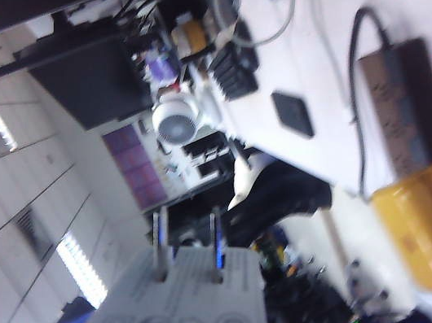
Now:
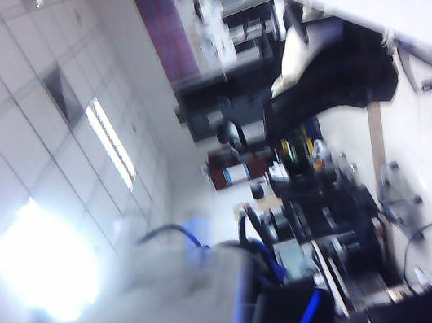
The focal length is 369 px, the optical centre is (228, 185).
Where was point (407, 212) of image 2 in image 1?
[380, 306]
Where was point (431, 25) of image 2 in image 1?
[310, 161]
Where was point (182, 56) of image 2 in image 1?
[151, 184]
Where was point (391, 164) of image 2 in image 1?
[353, 263]
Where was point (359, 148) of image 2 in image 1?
[323, 249]
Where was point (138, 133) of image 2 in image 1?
[111, 262]
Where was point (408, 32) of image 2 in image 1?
[301, 165]
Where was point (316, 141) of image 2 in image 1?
[285, 248]
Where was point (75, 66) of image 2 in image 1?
[47, 205]
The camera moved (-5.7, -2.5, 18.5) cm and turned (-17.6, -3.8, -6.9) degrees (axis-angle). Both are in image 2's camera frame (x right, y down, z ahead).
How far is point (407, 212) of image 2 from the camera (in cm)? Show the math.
Same point in image 1: (380, 306)
Lens distortion: small
With the camera's turn undone = (380, 306) rotated by (17.6, 3.8, 6.9) degrees = (391, 208)
Shift in x = 391 - 407 = -16 px
Pixels from centre = 391 - 228 = 163 px
Depth = (focal length * move right - pixels from centre * move ahead) / shift = (369 * (-5.7) - 163 * 18.5) / (-16) = (-2103.3 - 3015.5) / (-16) = -5118.8 / (-16) = 319.9 cm
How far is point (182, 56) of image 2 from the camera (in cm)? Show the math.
Same point in image 1: (151, 184)
Lens distortion: small
With the camera's turn undone = (151, 184) rotated by (17.6, 3.8, 6.9) degrees = (181, 59)
Shift in y = 59 - 56 = 3 px, too small to triangulate
Depth by eye: about 621.6 cm
